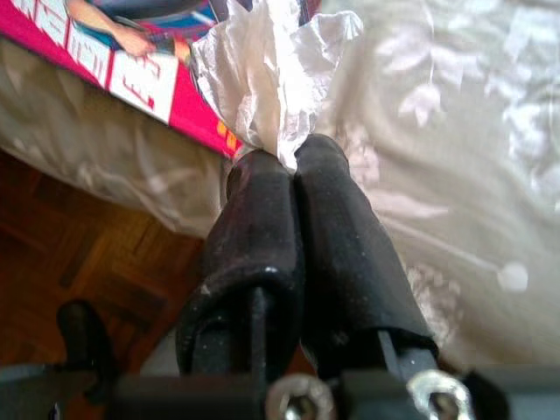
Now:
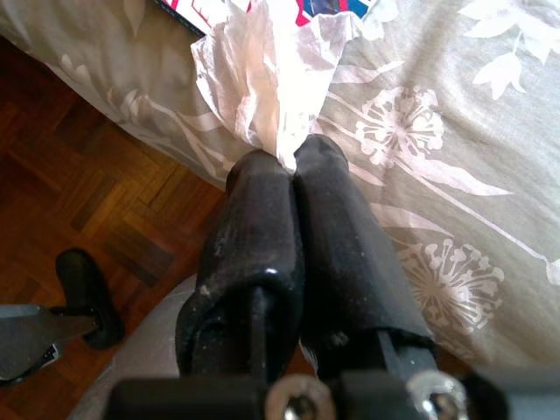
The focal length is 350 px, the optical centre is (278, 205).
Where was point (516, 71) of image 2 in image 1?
[436, 98]
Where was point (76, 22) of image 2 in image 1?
[21, 108]
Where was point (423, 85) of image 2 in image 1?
[352, 121]
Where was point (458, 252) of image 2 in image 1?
[412, 272]
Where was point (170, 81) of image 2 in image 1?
[116, 151]
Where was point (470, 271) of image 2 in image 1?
[427, 289]
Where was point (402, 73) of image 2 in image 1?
[332, 113]
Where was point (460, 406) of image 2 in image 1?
on the gripper
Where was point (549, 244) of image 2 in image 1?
[496, 253]
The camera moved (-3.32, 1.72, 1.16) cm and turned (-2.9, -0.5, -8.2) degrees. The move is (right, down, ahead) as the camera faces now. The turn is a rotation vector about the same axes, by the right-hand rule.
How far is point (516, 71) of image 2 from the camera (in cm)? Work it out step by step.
Same point in image 1: (436, 98)
Lens distortion: small
Without the rotation = (436, 98) rotated by (2.9, 0.5, 8.2) degrees = (457, 102)
Disparity in x = 457 − 516 = -59 px
Pixels from centre = 457 − 278 = 179 px
Depth = (focal length × move right − pixels from centre × move ahead) ÷ disparity = (350 × (-3.32) − 179 × 1.16) ÷ (-59) = (-1162 − 207.64) ÷ (-59) = -1369.64 ÷ (-59) = 23.2 cm
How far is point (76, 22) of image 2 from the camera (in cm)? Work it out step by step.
Same point in image 1: (21, 108)
Lens distortion: small
Without the rotation = (21, 108) rotated by (2.9, 0.5, 8.2) degrees = (39, 53)
Disparity in x = 39 − 76 = -37 px
Pixels from centre = 39 − 278 = -239 px
Depth = (focal length × move right − pixels from centre × move ahead) ÷ disparity = (350 × (-3.32) − (-239) × 1.16) ÷ (-37) = (-1162 − (-277.24)) ÷ (-37) = -884.76 ÷ (-37) = 23.9 cm
